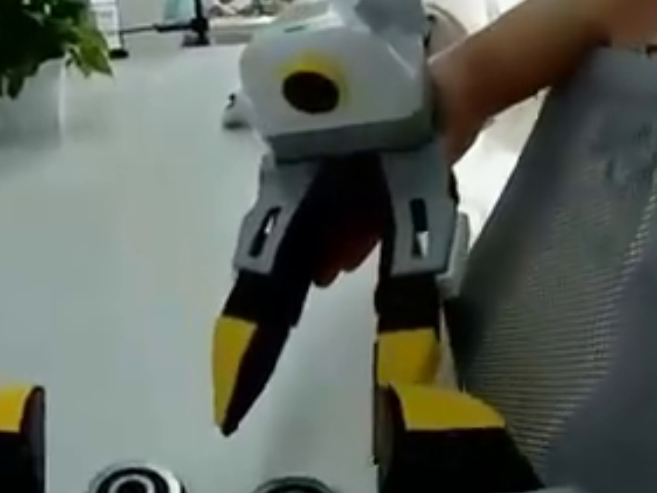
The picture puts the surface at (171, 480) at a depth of 19.0cm.
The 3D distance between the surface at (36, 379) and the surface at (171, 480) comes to 12.6cm.
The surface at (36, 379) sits 25.3cm from the camera.
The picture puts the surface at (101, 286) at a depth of 34.9cm.
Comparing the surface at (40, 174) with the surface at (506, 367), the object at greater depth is the surface at (40, 174).
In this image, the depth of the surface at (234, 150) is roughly 63.5cm.
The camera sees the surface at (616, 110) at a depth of 23.0cm.
